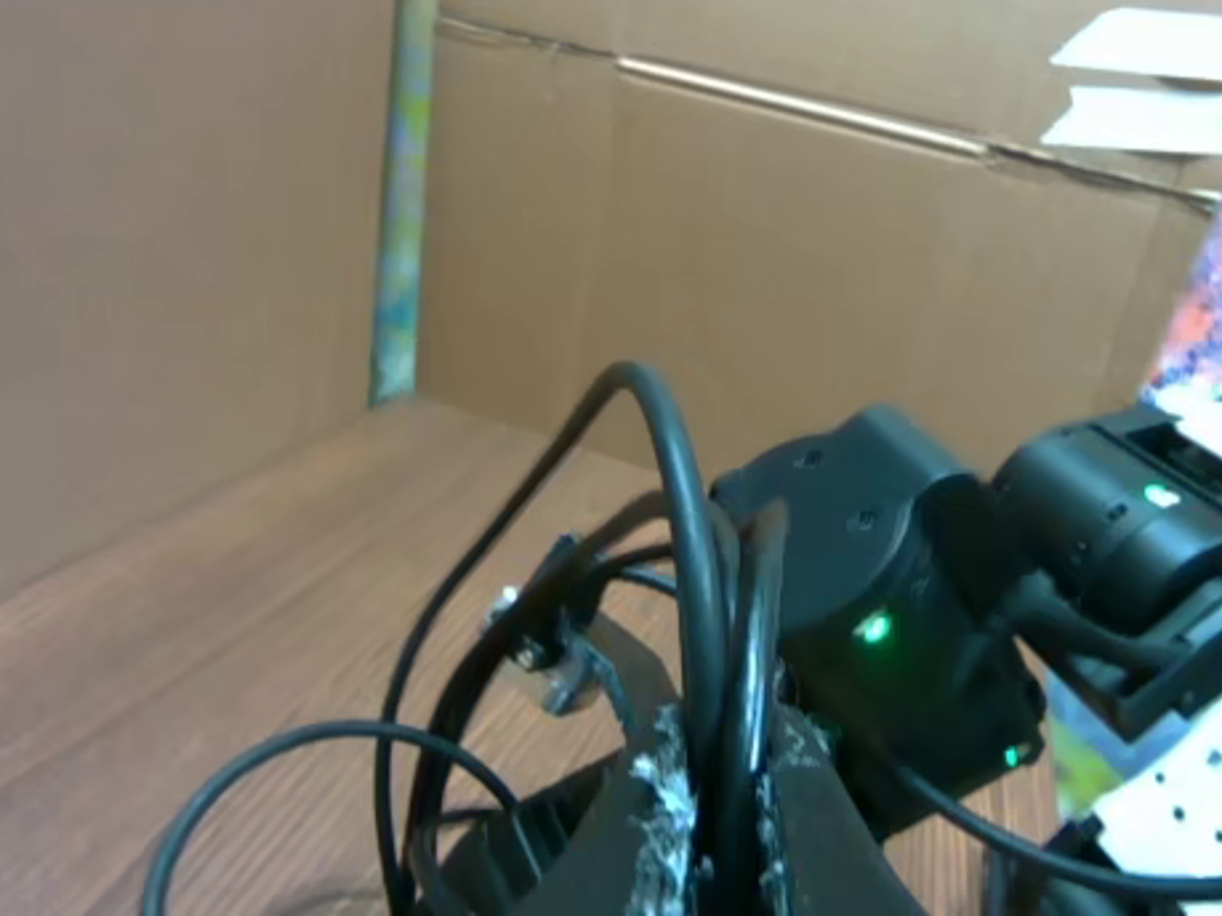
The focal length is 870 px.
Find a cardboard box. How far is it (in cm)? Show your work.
Pixel: (744, 206)
Opposite edges: (429, 214), (1204, 214)
Size in pixels = 1204 − 429 = 775 px
True size ≈ 80.9 cm
Depth = focal length × true size ÷ size in pixels = 870 × 80.9 ÷ 775 = 90.8 cm
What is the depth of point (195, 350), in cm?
75.2
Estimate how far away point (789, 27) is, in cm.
82.1
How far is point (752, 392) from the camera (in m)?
0.966
